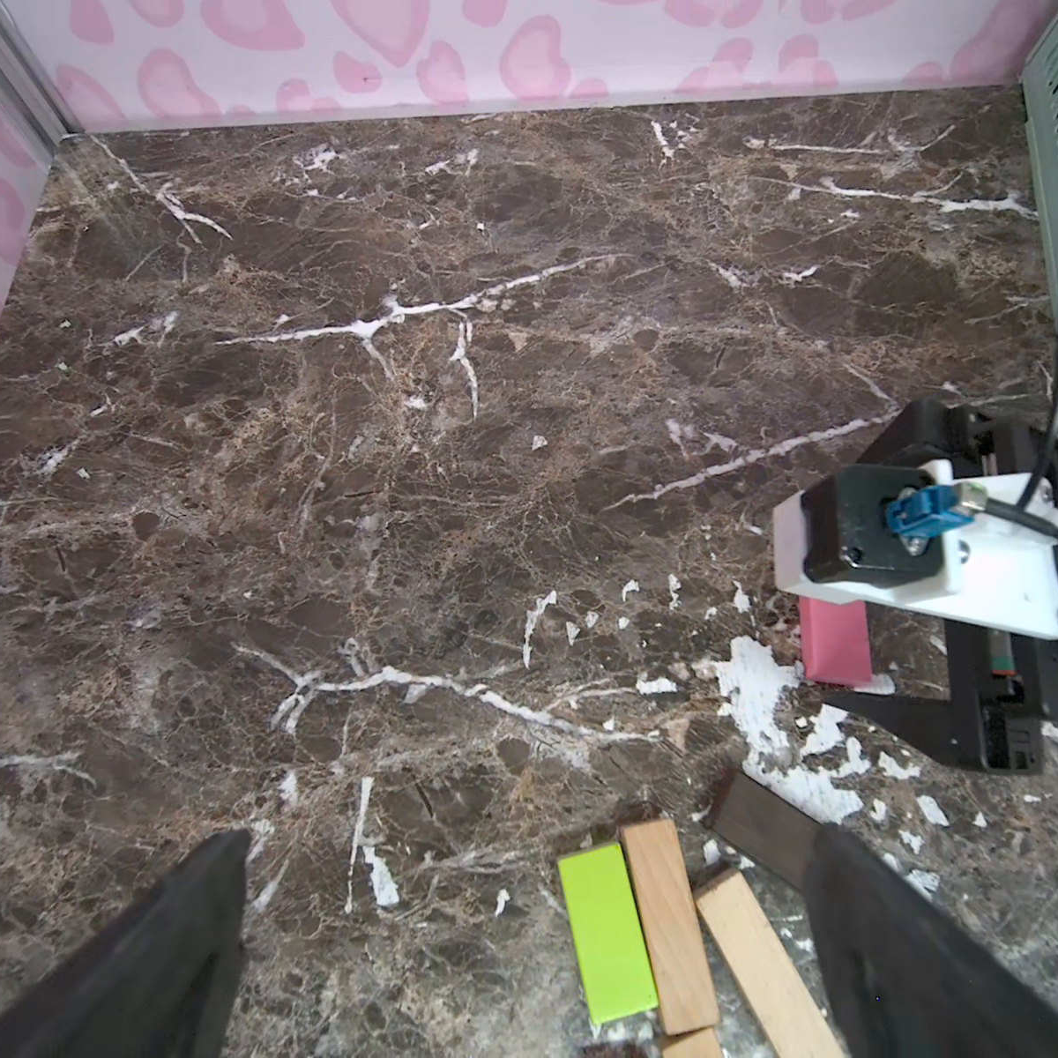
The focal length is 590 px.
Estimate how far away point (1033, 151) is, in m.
0.447
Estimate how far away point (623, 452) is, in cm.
36.4
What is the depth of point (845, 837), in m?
0.093
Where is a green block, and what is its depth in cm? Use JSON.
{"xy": [618, 979], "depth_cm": 25.4}
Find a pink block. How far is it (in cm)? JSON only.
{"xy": [830, 626], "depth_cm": 30.8}
